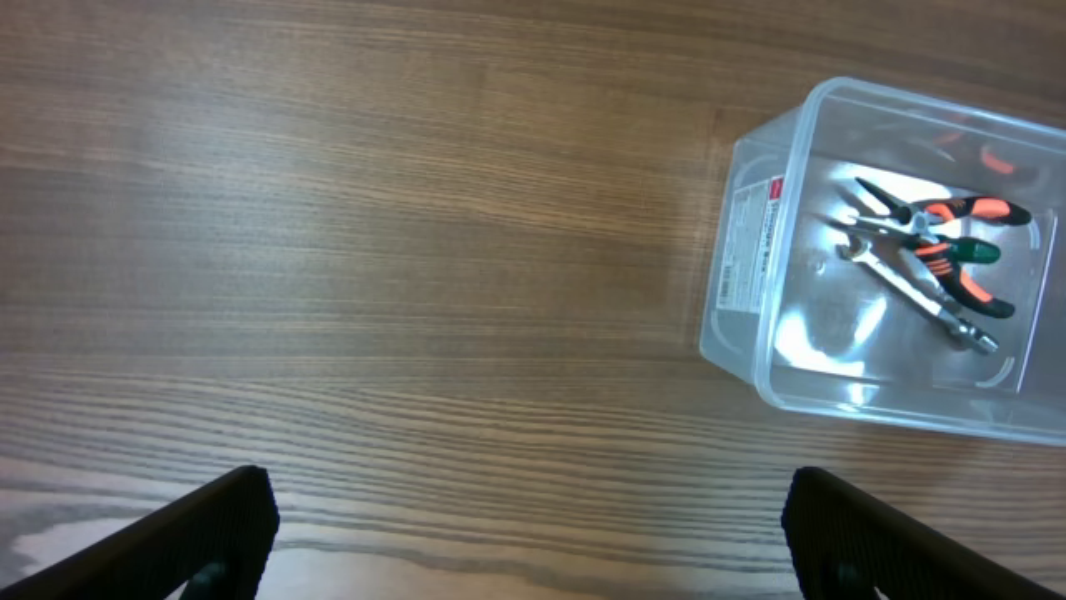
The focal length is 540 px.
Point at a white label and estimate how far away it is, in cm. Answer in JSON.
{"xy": [757, 199], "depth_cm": 34.0}
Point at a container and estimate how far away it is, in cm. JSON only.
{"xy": [811, 332], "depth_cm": 40.8}
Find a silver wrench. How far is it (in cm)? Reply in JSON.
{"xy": [853, 250], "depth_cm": 40.7}
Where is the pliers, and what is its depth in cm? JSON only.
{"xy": [941, 250], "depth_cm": 40.1}
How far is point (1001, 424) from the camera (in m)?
0.42
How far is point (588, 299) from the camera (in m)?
0.38
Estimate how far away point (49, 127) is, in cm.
31.7
